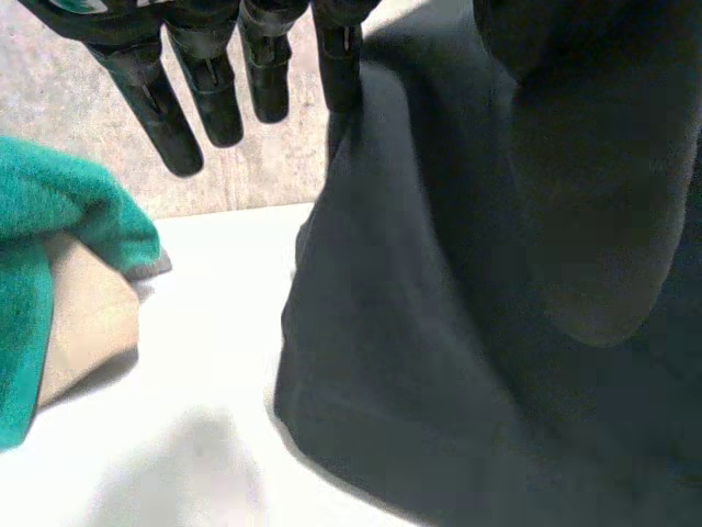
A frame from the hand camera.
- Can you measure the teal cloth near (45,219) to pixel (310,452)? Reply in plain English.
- Between the teal cloth near (45,219) and pixel (310,452), the distance is 19.4 centimeters.
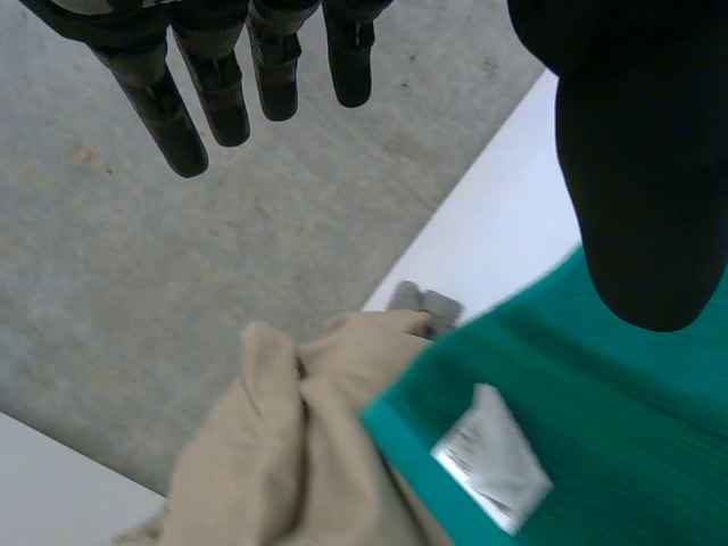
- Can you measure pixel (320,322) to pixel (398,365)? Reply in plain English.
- Between pixel (320,322) and pixel (398,365), the distance is 38.1 centimeters.
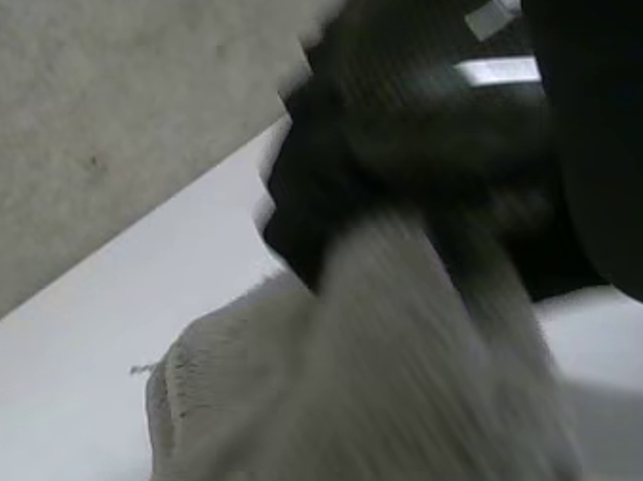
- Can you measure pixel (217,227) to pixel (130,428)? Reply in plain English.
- Between pixel (217,227) and pixel (130,428), the distance is 25.7 centimeters.
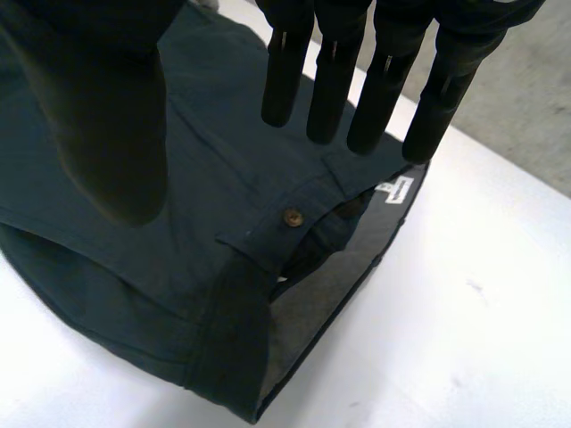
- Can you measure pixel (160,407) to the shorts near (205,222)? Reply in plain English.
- Between pixel (160,407) and the shorts near (205,222), the distance is 12.4 centimeters.
